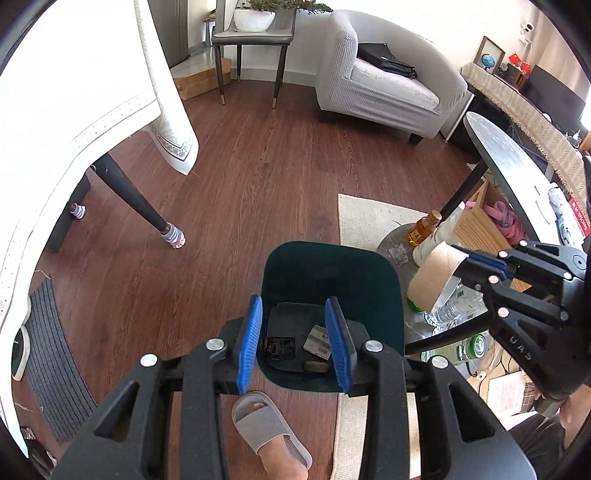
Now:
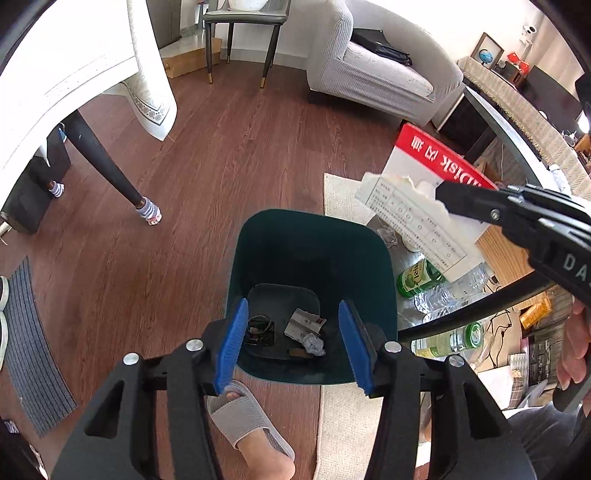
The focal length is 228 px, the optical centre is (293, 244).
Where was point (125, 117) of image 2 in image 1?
[142, 141]
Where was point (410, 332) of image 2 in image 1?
[419, 344]
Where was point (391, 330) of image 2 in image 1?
[398, 341]
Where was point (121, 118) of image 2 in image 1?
[138, 141]
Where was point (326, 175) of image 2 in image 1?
[340, 196]
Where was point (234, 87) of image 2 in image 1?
[246, 108]
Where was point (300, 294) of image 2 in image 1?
[319, 311]
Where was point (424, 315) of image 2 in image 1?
[433, 327]
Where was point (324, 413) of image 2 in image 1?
[341, 421]
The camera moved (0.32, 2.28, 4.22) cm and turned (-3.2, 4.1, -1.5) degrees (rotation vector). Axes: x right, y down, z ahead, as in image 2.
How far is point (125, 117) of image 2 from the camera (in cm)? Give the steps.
In image 1: (142, 141)
Lens distortion: too large to triangulate
Depth ≈ 73.0 cm
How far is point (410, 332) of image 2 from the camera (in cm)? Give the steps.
In image 1: (419, 344)
Lens distortion: too large to triangulate
Depth ≈ 35.9 cm
